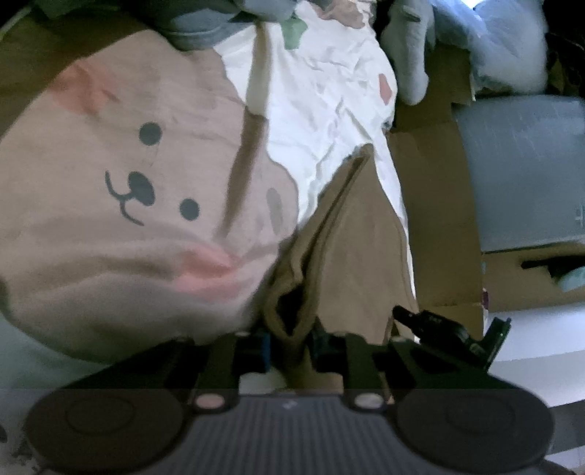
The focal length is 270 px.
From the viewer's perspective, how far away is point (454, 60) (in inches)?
18.32

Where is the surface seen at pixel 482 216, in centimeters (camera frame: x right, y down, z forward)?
(50.9, -10.4, 57.9)

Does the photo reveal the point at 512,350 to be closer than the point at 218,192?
No

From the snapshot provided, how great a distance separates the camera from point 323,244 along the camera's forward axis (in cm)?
18.6

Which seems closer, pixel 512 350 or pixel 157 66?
pixel 157 66

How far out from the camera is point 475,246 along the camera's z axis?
59.1 centimetres

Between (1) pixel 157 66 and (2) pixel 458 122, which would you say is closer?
(1) pixel 157 66

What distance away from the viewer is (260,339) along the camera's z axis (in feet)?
0.33

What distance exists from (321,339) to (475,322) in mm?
696

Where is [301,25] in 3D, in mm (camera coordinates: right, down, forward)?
(11, -245, 209)

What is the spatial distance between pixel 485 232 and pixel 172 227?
74.6cm

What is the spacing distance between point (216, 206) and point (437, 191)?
25.90 inches

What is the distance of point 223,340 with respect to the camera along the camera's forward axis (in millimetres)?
93

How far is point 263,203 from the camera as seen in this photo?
6.42 inches

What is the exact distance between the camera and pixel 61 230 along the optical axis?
69 millimetres

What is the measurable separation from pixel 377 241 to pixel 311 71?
0.677ft

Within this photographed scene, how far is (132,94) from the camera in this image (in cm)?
9.1
